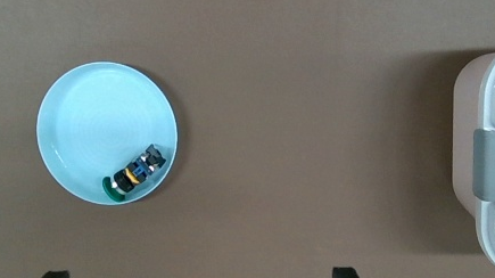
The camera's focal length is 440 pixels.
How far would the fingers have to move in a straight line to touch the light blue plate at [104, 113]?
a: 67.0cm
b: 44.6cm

b

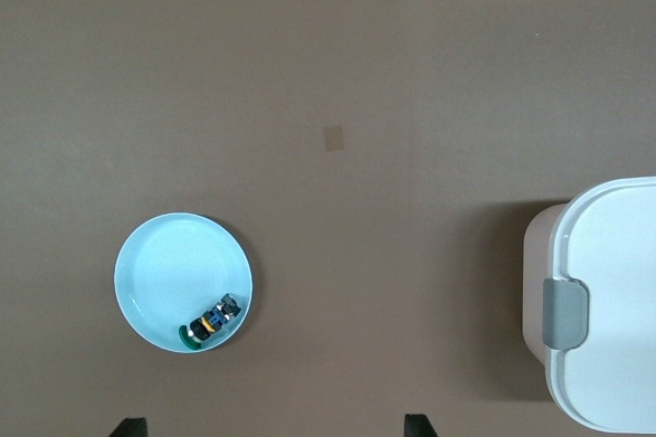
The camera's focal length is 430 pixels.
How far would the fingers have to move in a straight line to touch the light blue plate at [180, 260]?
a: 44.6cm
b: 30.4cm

a

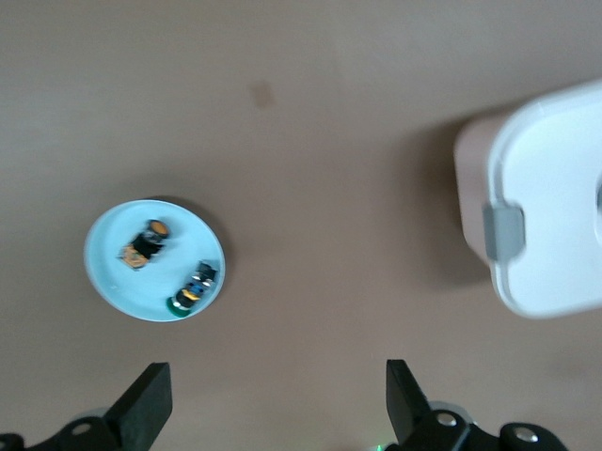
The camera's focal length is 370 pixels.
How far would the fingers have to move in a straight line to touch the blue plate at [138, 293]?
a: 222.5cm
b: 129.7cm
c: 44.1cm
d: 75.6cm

c

